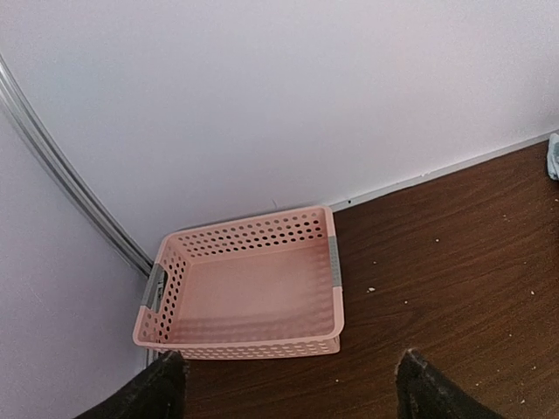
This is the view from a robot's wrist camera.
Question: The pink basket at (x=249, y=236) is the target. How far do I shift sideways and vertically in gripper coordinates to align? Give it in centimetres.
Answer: left: 6.8 and down: 14.4

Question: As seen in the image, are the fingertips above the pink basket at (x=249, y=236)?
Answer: no

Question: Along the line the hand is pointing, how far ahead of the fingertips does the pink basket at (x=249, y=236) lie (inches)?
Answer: 14.6

